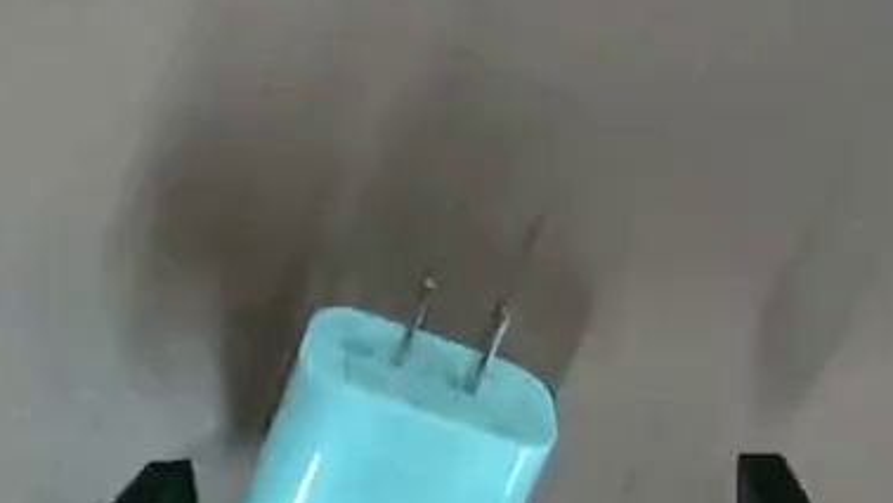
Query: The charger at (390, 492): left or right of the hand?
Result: I'd say left.
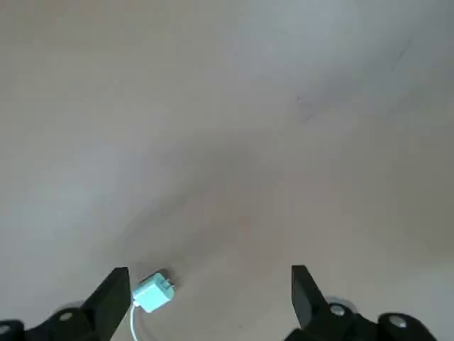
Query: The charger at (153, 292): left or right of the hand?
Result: I'd say left.
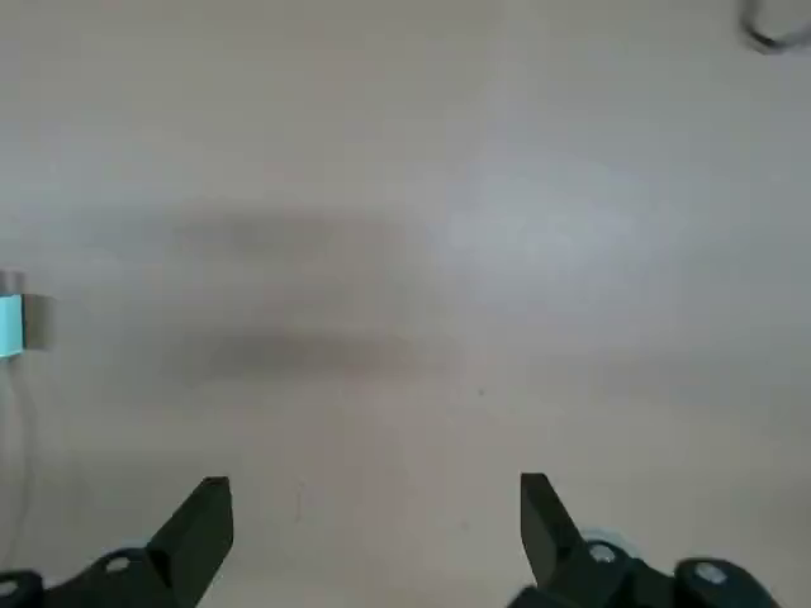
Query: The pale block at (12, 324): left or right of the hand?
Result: I'd say left.
